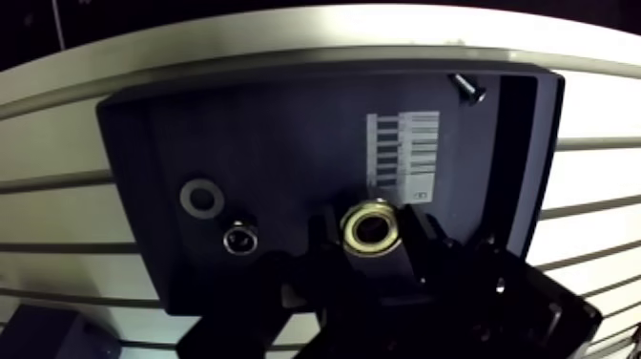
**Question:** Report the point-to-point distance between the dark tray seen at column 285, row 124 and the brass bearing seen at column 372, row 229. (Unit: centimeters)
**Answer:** 6.7cm.

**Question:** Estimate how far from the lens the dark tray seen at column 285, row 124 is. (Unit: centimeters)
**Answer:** 16.7cm.

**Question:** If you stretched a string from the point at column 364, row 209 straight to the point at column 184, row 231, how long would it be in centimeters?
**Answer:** 9.9cm.

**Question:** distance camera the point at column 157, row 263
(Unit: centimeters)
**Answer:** 17.6cm.

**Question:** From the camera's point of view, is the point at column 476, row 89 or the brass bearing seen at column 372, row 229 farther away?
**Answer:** The brass bearing seen at column 372, row 229.

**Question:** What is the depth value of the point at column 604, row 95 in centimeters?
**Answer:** 16.5cm.

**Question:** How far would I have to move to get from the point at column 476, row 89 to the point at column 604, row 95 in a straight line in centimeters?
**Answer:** 10.6cm.

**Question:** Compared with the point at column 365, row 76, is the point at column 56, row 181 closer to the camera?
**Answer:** No.

